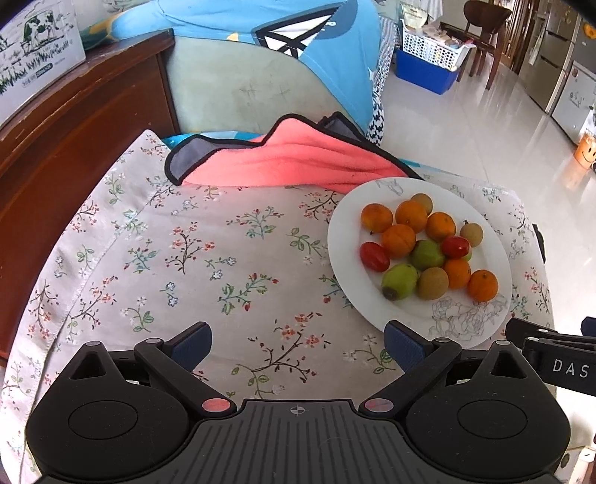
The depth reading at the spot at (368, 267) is 0.242 m.
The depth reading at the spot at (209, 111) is 0.386 m.
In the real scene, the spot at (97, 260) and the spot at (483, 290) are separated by 0.397 m, point to point.
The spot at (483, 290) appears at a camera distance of 0.213 m.
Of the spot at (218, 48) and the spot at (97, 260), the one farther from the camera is the spot at (218, 48).
